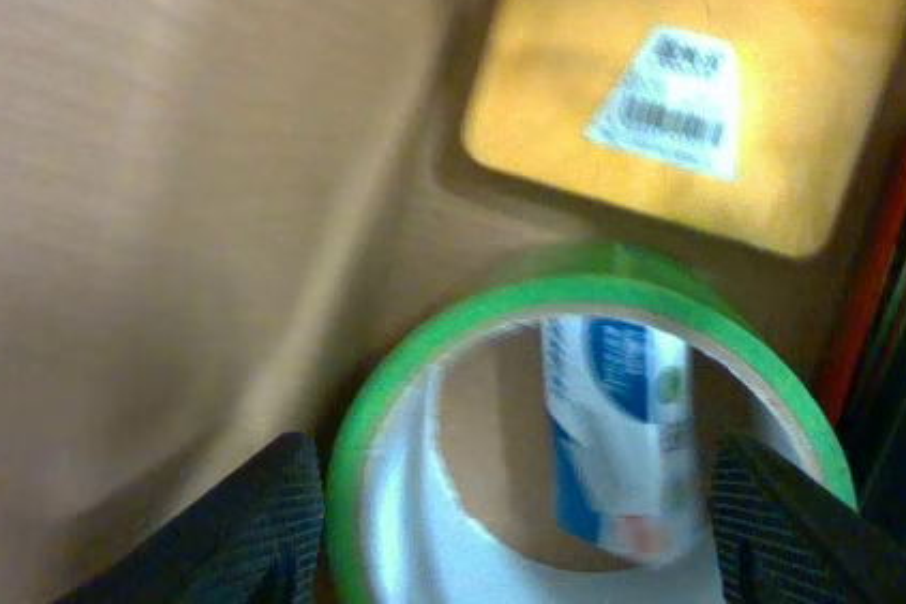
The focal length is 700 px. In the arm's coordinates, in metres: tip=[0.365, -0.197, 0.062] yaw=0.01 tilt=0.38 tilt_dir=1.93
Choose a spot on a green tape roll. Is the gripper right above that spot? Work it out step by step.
Green tape roll: pixel (592, 279)
Going straight down, the gripper lands at: (551, 363)
Offset right in the picture ≈ 0.009 m
Offset up in the picture ≈ 0.022 m
Picture right, in the arm's axes = (cos(yaw), sin(yaw)) = (cos(0.01), sin(0.01)) = (1.000, 0.010)
Picture up, in the arm's axes = (-sin(yaw), cos(yaw)) = (-0.010, 1.000)
Move = offset right * picture right + offset up * picture up = 0.009 * (1.000, 0.010) + 0.022 * (-0.010, 1.000) = (0.009, 0.022) m
Goal = tip + move = (0.365, -0.197) + (0.009, 0.022) = (0.374, -0.175) m
Length of the move = sqrt(0.009^2 + 0.022^2) = 0.024 m
Lined up (within 0.02 m)? 0.024 >= 0.02, so no
